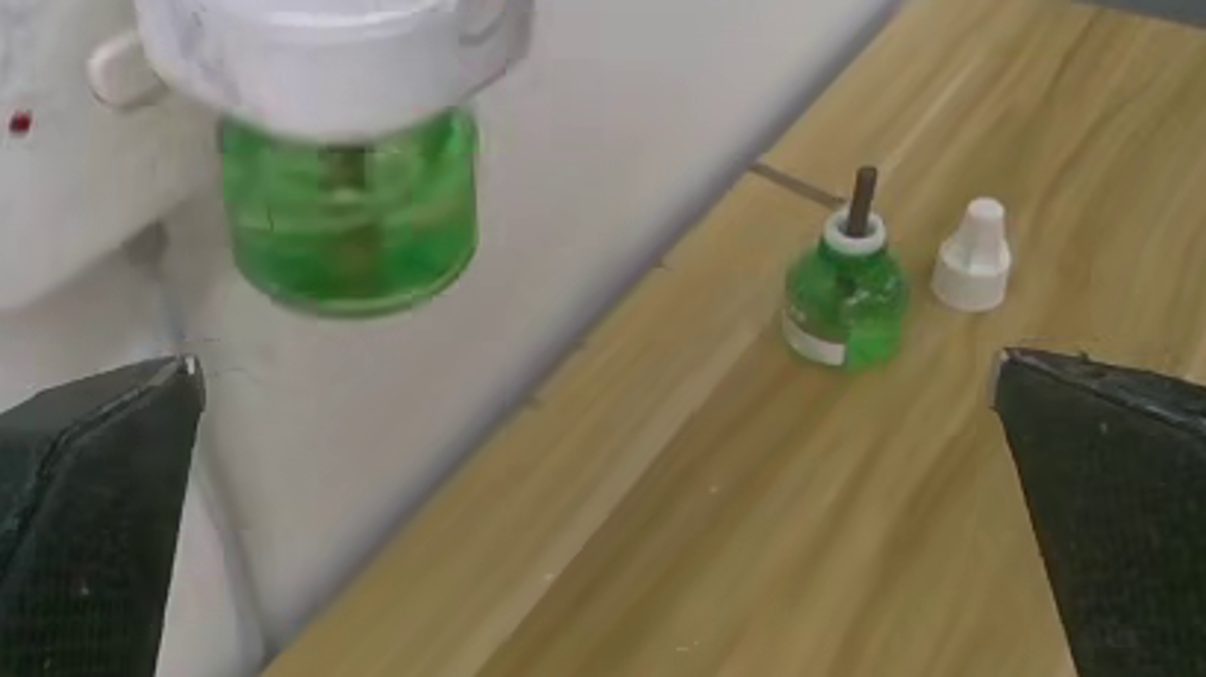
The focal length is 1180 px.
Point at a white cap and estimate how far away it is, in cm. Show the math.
Position in the image: (972, 263)
Opposite edges: (972, 204), (972, 310)
Apparent span = 310 - 204 = 106 px
True span ~ 3.9 cm
Distance from the camera = focal length * true span / apparent span = 1180 * 3.9 / 106 = 43.4 cm
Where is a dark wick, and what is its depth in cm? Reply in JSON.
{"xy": [863, 189], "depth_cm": 38.5}
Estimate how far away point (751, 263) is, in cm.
45.8
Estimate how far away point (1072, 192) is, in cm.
46.5
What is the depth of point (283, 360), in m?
0.303
